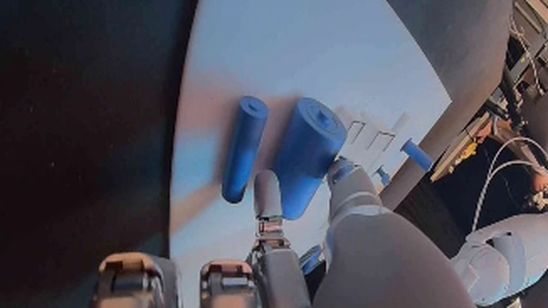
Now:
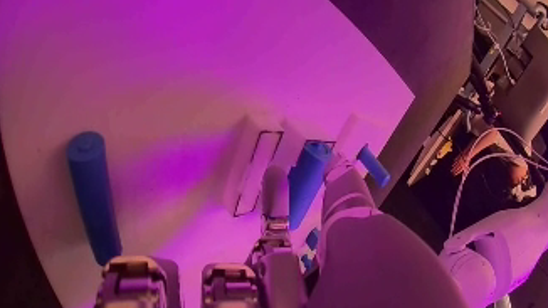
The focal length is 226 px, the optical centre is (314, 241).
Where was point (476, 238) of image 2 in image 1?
[495, 236]
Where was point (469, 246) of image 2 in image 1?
[489, 242]
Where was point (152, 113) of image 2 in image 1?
[288, 91]
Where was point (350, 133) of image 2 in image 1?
[401, 128]
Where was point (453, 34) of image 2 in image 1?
[488, 49]
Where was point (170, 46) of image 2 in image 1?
[313, 47]
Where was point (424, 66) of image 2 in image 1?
[462, 76]
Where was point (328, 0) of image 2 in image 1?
[406, 29]
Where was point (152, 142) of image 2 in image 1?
[281, 112]
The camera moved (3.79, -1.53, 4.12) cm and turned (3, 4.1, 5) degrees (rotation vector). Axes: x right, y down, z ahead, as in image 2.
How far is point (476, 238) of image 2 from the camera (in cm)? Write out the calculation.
Match in image 1: (495, 236)
Lens distortion: too large to triangulate
Depth: about 30.9 cm
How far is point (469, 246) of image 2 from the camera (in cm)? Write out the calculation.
Match in image 1: (489, 242)
Lens distortion: too large to triangulate
Depth: about 31.6 cm
